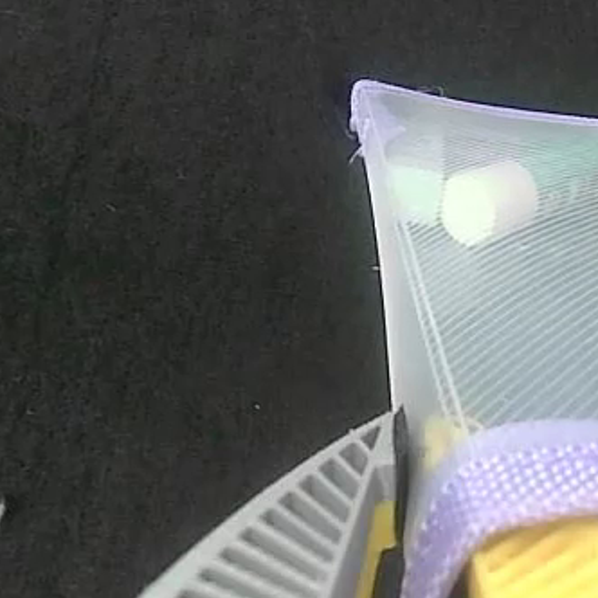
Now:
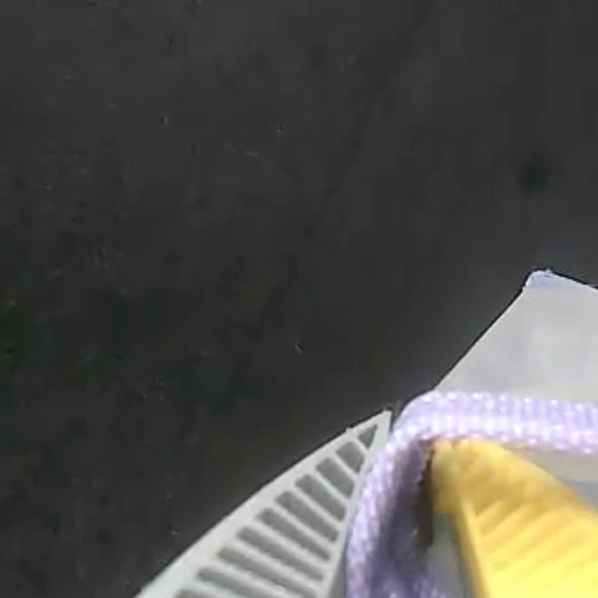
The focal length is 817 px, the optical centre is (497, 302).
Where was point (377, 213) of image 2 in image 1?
[153, 49]
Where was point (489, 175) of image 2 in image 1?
out of view
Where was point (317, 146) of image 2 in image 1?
out of view
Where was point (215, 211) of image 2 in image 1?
out of view
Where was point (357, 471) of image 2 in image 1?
on the gripper
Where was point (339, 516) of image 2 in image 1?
on the gripper
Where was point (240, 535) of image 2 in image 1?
on the gripper
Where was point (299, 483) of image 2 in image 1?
on the gripper
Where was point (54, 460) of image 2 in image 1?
out of view
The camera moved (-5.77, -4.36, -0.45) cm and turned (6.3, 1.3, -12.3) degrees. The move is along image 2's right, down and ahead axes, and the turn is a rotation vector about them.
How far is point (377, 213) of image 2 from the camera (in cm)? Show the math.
Same point in image 1: (153, 49)
Lens distortion: small
Corrected for the turn = (153, 49) rotated by (-6.3, -1.3, 12.3) degrees = (194, 75)
Parallax in x = 194 − 377 = -183 px
Pixels from centre = 194 − 497 = -303 px
Depth = (focal length × move right − pixels from centre × move ahead) ÷ parallax = (817 × (-5.77) − (-303) × (-0.45)) ÷ (-183) = (-4714.09 − 136.35) ÷ (-183) = -4850.44 ÷ (-183) = 26.5 cm
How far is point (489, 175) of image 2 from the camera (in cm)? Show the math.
Same point in image 1: out of view, so can't triangulate
Depth by eye ≈ 27.4 cm
